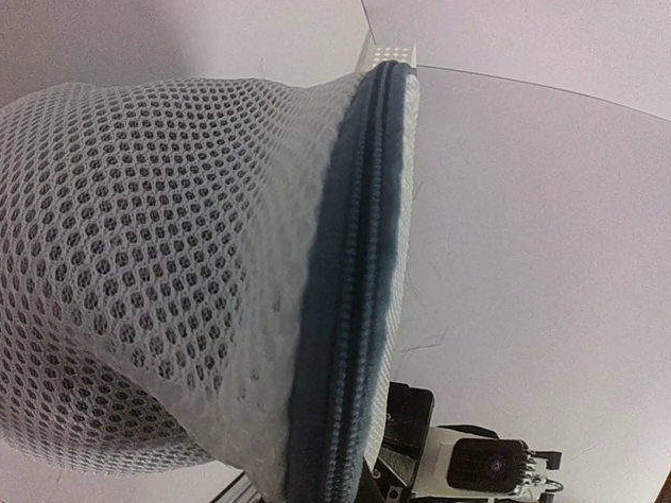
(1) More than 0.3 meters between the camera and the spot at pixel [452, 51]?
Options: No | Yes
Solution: Yes
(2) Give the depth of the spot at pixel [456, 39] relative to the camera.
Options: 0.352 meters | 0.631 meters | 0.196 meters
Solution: 0.631 meters
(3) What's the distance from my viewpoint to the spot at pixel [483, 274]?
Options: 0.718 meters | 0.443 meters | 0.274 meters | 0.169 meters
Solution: 0.718 meters
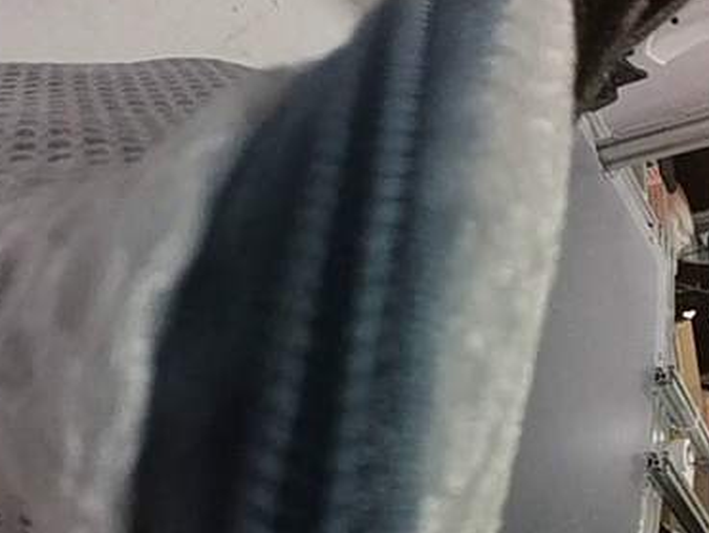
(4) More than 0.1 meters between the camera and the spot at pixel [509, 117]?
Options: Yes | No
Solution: No
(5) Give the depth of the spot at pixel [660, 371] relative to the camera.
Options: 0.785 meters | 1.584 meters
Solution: 0.785 meters
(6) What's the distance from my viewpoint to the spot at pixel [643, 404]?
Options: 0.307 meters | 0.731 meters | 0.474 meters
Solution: 0.731 meters
